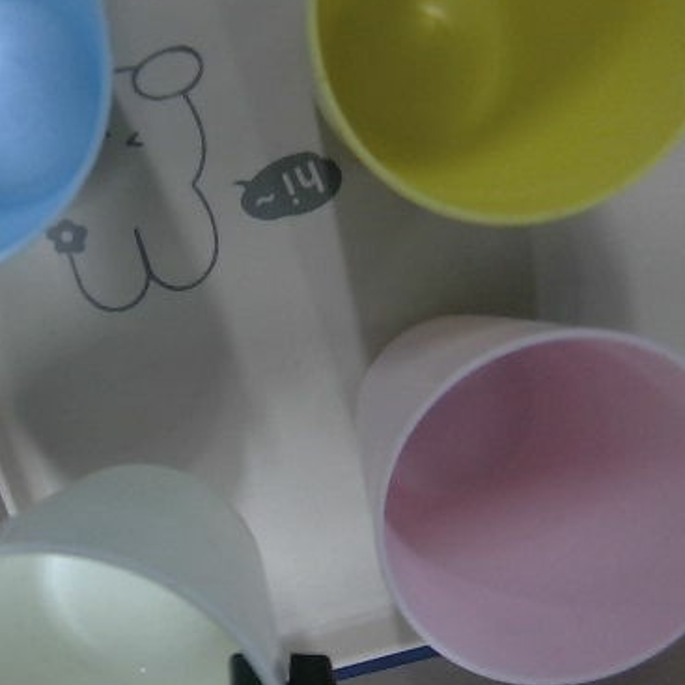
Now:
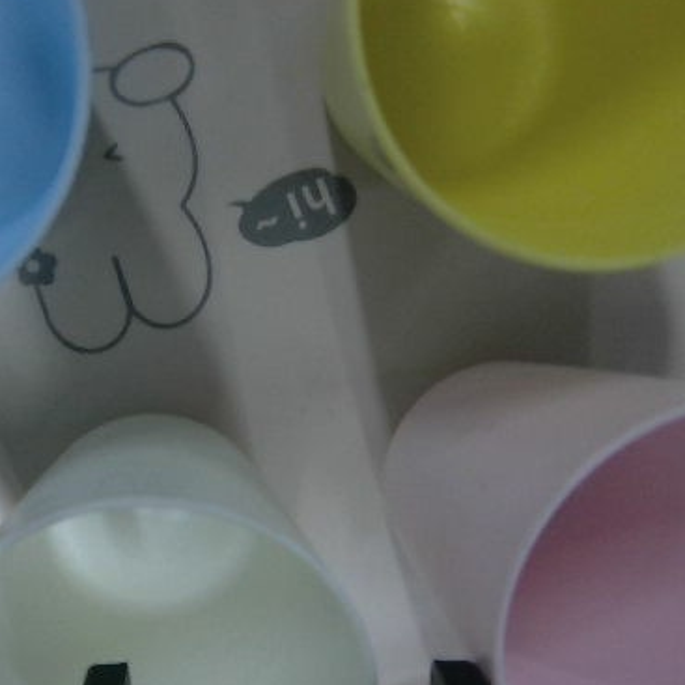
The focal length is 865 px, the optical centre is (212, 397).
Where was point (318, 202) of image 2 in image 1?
[309, 181]
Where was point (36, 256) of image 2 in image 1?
[69, 228]
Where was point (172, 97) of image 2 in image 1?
[184, 93]
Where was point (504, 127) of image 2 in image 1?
[468, 117]
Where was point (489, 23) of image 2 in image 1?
[454, 28]
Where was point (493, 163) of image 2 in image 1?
[457, 147]
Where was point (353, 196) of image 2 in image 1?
[339, 176]
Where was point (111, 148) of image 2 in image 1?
[132, 136]
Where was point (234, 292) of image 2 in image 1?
[236, 259]
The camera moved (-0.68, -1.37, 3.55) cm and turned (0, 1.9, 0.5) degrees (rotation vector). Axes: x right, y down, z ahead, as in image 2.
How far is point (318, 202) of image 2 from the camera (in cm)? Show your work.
Same point in image 1: (309, 181)
Lens distortion: small
Corrected for the turn = (309, 181) rotated by (0, -1.9, -0.5) degrees = (278, 181)
Parallax in x = 278 - 318 = -40 px
Pixels from centre = 278 - 212 = 66 px
Depth = (focal length · move right - pixels from centre · move ahead) / parallax = (865 · (-0.68) - 66 · 3.55) / (-40) = (-588.2 - 234.3) / (-40) = -822.5 / (-40) = 20.6 cm
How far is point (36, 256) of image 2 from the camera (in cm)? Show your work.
Same point in image 1: (69, 228)
Lens distortion: small
Corrected for the turn = (69, 228) rotated by (0, -1.9, -0.5) degrees = (38, 228)
Parallax in y = 228 - 256 = -28 px
Pixels from centre = 228 - 397 = -169 px
Depth = (focal length · move down - pixels from centre · move ahead) / parallax = (865 · (-1.37) - (-169) · 3.55) / (-28) = (-1185.05 - (-599.95)) / (-28) = -585.1 / (-28) = 20.9 cm
